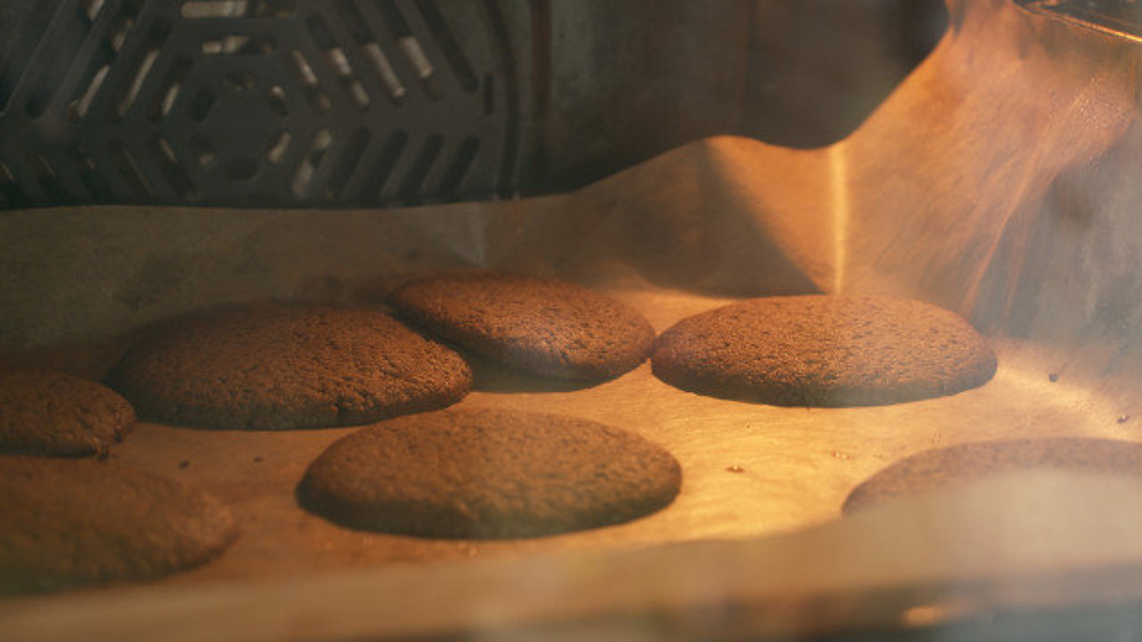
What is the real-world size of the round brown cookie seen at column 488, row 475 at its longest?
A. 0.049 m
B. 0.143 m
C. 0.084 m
C. 0.084 m
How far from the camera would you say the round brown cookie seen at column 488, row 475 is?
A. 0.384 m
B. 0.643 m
A. 0.384 m
